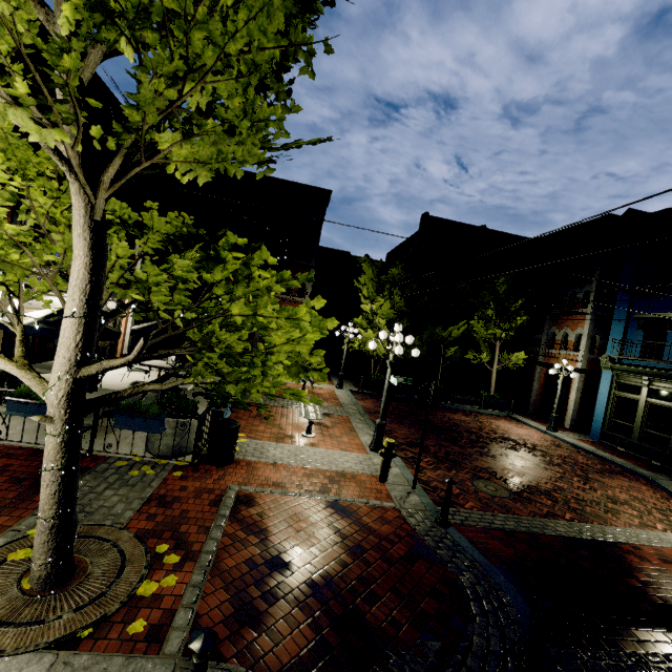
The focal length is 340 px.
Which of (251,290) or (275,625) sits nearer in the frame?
(251,290)

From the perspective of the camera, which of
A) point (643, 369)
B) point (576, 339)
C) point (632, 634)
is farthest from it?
point (576, 339)

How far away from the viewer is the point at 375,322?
783 inches

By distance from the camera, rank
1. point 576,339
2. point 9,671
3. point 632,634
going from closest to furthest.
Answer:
point 9,671, point 632,634, point 576,339

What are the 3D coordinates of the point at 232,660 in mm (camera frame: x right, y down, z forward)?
(-990, 3111, 3217)

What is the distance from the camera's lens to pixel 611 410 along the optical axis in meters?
16.4

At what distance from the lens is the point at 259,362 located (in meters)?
2.93

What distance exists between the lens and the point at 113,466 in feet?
20.6

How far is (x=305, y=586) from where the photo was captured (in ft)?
14.0

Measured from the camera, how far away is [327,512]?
602cm

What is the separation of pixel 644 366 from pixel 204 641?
19263 mm

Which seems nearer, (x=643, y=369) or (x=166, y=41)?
(x=166, y=41)

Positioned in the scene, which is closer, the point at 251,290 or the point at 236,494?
the point at 251,290

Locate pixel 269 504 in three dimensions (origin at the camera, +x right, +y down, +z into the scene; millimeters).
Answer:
(-1184, 2994, 5969)

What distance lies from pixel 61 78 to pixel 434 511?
7799 millimetres

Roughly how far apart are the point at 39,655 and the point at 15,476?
373 centimetres

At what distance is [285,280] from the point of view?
2602 millimetres

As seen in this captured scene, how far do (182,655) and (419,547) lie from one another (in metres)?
3.75

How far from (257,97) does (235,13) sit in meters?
0.57

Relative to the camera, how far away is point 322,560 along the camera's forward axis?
4.78 meters

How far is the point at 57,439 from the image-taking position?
330 cm

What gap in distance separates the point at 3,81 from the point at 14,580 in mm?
4690

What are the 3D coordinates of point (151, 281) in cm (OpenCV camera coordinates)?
(-130, -38, 236)
